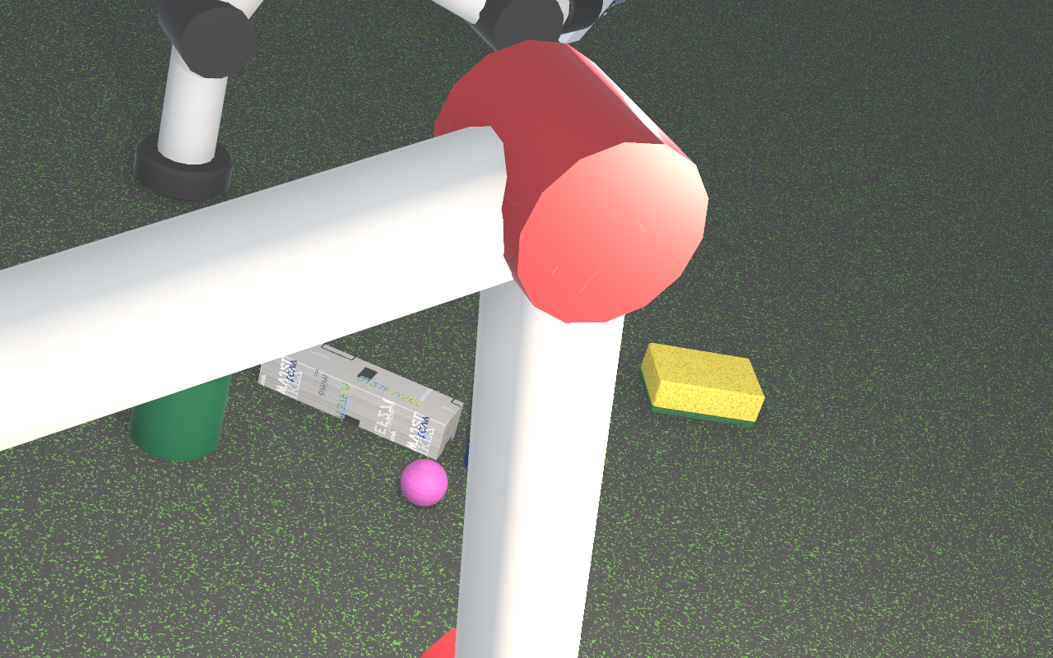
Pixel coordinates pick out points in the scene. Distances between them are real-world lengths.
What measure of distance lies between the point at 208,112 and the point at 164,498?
20.77 inches

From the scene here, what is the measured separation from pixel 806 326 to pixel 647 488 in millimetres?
433

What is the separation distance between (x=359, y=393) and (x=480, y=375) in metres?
0.665

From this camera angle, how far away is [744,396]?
1537mm

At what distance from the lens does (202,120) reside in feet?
5.337

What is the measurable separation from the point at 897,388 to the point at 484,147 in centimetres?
115.6

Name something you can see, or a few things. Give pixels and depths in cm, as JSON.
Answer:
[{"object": "ball", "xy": [424, 482], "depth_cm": 129.3}]

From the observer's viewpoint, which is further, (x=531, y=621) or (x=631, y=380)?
(x=631, y=380)

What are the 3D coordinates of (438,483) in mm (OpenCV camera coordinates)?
(-74, 128, 1298)

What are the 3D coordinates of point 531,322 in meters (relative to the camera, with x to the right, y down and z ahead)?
(0.002, -0.003, 0.679)

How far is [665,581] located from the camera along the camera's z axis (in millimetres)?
1317

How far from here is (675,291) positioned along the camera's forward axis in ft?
5.789

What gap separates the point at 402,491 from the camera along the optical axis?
1.307m

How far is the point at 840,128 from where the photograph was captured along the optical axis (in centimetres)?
234.4

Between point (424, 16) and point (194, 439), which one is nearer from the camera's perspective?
point (194, 439)

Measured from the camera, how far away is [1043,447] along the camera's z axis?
167.9cm

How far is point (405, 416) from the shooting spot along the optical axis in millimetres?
1368

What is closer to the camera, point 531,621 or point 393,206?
point 393,206
